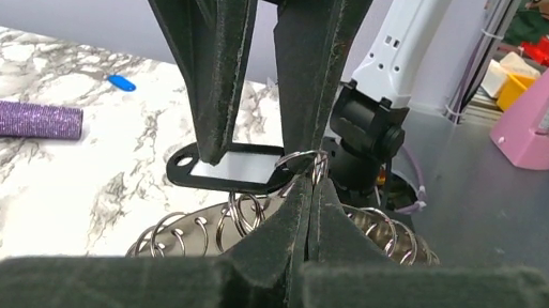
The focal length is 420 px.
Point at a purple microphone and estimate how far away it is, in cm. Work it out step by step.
Position in the image: (10, 119)
Edge pixels: (33, 137), (35, 104)
Apparent size = sqrt((35 - 33)**2 + (137 - 104)**2) = 33 px
Real size ~ 3.8 cm
Depth = focal length * real size / apparent size = 420 * 3.8 / 33 = 48.4 cm
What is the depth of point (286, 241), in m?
0.090
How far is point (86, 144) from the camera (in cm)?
50.3
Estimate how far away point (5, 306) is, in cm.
3.2
